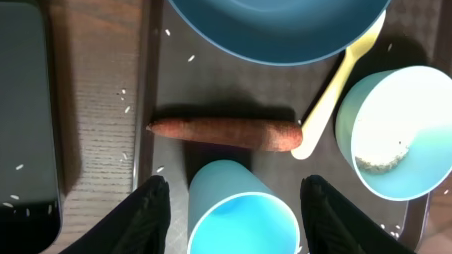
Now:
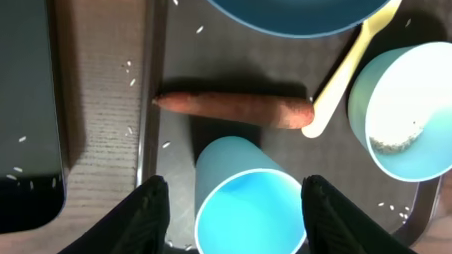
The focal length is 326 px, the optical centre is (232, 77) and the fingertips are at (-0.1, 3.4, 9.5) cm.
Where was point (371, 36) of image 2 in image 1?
[355, 61]
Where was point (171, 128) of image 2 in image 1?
[165, 153]
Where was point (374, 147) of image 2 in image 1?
[362, 167]
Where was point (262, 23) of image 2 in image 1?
[249, 53]
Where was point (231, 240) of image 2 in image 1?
out of view
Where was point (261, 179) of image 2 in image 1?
[252, 202]
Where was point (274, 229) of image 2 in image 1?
[266, 250]
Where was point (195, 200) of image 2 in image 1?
[188, 223]
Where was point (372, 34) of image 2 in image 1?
[355, 59]
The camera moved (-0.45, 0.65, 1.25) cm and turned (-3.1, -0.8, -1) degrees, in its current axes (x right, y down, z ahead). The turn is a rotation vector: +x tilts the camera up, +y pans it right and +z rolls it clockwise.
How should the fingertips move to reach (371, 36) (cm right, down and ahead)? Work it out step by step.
Match in image 1: (355, 61)
Lens distortion: small, but the parallax is too slight for a reliable depth
Depth ≈ 28.2 cm
Right of the camera = (x - centre x) * depth / focal length = (371 - 232) * 28.2 / 326 = 12.0 cm
Down from the camera = (y - centre y) * depth / focal length = (36 - 77) * 28.2 / 326 = -3.5 cm
Offset = (right, down, depth) - fingertips = (12.0, -3.5, 28.2) - (-0.1, 3.4, 9.5) = (12.1, -6.9, 18.7) cm
Between the fingers? no
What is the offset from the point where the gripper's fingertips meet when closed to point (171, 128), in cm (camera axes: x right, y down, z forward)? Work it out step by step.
Match in image 1: (165, 153)
Lens distortion: small
With the camera's turn undone = (165, 153) rotated by (3.1, 0.8, 1) degrees = (169, 133)
Shift in y = 133 - 128 = 5 px, too small to triangulate
Depth ≈ 26.6 cm
Right of the camera = (x - centre x) * depth / focal length = (171 - 232) * 26.6 / 326 = -5.0 cm
Down from the camera = (y - centre y) * depth / focal length = (128 - 77) * 26.6 / 326 = 4.2 cm
Offset = (right, down, depth) - fingertips = (-5.0, 4.2, 26.6) - (-0.1, 3.4, 9.5) = (-4.9, 0.8, 17.1) cm
Between the fingers? no
